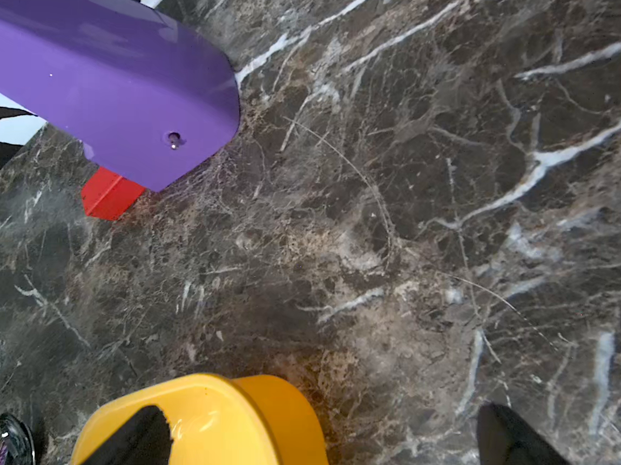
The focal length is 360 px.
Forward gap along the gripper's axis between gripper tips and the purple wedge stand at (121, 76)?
Roughly 17.1 centimeters.
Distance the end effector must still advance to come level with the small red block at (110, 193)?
Roughly 23.0 centimeters.
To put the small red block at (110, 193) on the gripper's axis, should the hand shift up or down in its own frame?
Down.
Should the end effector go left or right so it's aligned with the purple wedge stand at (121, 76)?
Left.
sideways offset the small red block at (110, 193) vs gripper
Left: 18.7 centimeters.
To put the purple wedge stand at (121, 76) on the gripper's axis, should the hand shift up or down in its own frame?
Up.
